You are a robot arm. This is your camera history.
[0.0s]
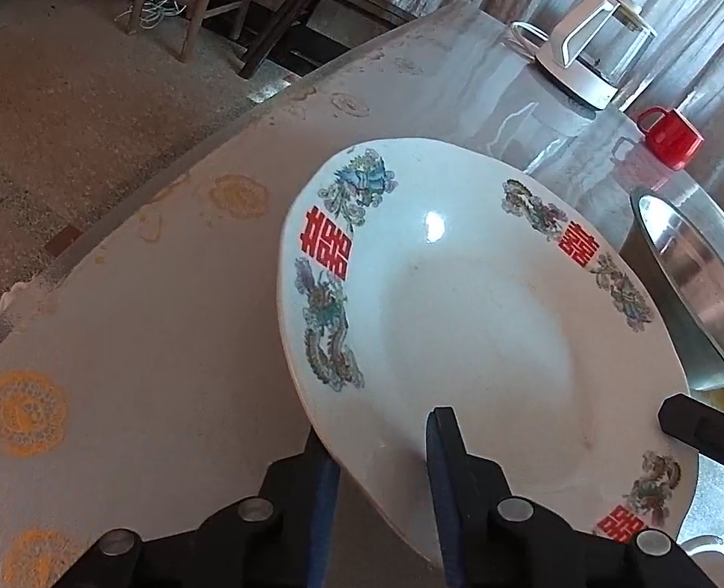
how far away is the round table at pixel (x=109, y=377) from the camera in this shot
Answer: About 12 centimetres from the camera.
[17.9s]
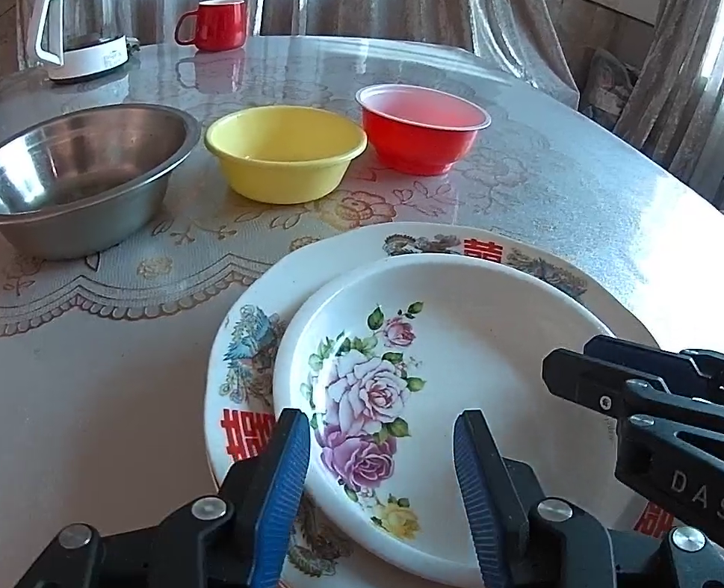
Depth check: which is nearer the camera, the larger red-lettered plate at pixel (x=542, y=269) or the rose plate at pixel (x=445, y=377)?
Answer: The rose plate is nearer.
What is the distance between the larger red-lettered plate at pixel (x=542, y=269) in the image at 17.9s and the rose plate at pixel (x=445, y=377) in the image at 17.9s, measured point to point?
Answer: 8 centimetres or so.
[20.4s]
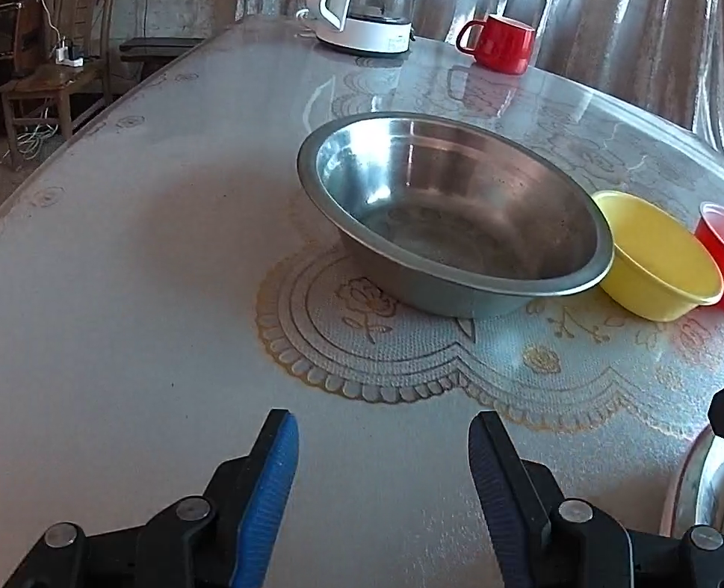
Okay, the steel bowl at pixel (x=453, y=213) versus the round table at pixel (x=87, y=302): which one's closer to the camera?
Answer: The nearer one is the round table.
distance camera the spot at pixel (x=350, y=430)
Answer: About 18 centimetres from the camera.
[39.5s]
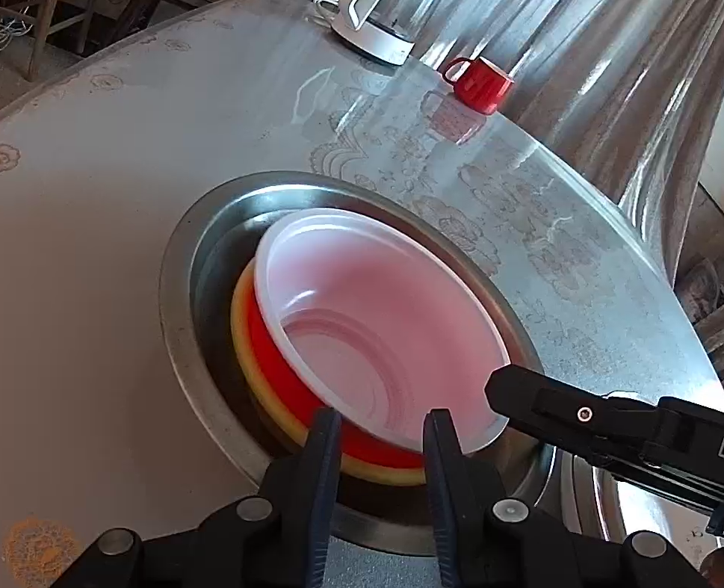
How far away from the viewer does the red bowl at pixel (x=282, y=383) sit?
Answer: Maybe 13 centimetres.
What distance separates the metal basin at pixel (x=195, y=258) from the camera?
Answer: About 15 centimetres from the camera.
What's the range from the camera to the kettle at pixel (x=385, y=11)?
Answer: Its depth is about 60 centimetres.
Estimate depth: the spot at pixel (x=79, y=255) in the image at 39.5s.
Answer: Estimated at 18 centimetres.
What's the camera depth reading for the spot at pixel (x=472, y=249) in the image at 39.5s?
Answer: It's 38 centimetres away.
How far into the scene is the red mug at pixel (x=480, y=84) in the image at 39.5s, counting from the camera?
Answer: Depth: 74 centimetres.
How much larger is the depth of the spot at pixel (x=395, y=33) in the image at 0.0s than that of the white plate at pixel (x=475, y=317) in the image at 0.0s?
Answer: About 21 centimetres further away.
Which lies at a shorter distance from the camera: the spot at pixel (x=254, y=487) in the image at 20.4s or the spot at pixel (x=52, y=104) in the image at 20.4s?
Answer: The spot at pixel (x=254, y=487) in the image at 20.4s is closer.
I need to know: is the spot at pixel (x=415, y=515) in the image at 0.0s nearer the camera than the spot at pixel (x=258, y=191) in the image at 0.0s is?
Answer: yes
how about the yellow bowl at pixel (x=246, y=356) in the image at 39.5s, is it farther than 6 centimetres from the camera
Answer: yes
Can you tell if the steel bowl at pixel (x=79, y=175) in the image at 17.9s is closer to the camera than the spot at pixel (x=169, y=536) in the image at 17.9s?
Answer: no
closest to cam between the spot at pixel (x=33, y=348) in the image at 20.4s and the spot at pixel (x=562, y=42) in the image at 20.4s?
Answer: Closer: the spot at pixel (x=33, y=348) in the image at 20.4s
